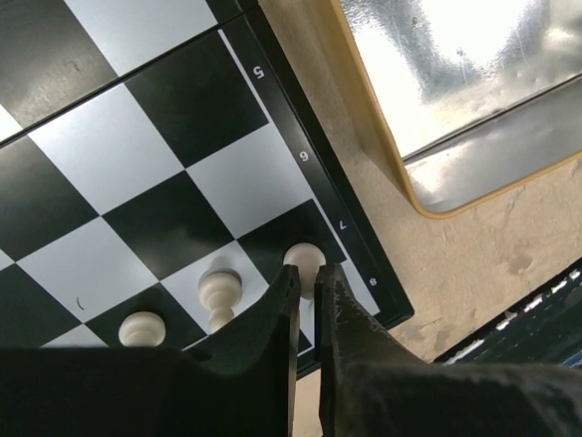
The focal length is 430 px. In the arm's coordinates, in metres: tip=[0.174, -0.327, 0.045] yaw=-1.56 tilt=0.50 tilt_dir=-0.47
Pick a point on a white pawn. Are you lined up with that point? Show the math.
White pawn: pixel (219, 287)
Going straight down, the gripper lands at: (308, 251)
Error right in the image ≈ -0.033 m
Error up in the image ≈ -0.010 m
Image right, in the arm's axes = (cos(yaw), sin(yaw)) = (cos(-1.56), sin(-1.56)) = (0.011, -1.000)
Image up, in the arm's axes = (-sin(yaw), cos(yaw)) = (1.000, 0.011)
Move = error right × image right + error up × image up = -0.033 × (0.011, -1.000) + (-0.010) × (1.000, 0.011) = (-0.010, 0.033) m
Goal = tip + move = (0.174, -0.327) + (-0.010, 0.033) = (0.164, -0.294) m
Length of the move = √((-0.010)² + 0.033²) = 0.034 m
Lined up (within 0.02 m)? 0.034 ≥ 0.02, so no
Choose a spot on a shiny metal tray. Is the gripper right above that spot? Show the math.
Shiny metal tray: pixel (521, 53)
Going straight down, the gripper lands at: (308, 251)
Error right in the image ≈ 0.087 m
Error up in the image ≈ 0.070 m
Image right, in the arm's axes = (cos(yaw), sin(yaw)) = (cos(-1.56), sin(-1.56)) = (0.011, -1.000)
Image up, in the arm's axes = (-sin(yaw), cos(yaw)) = (1.000, 0.011)
Move = error right × image right + error up × image up = 0.087 × (0.011, -1.000) + 0.070 × (1.000, 0.011) = (0.071, -0.086) m
Goal = tip + move = (0.174, -0.327) + (0.071, -0.086) = (0.245, -0.413) m
Length of the move = √(0.071² + (-0.086)²) = 0.112 m
Lined up (within 0.02 m)? 0.112 ≥ 0.02, so no
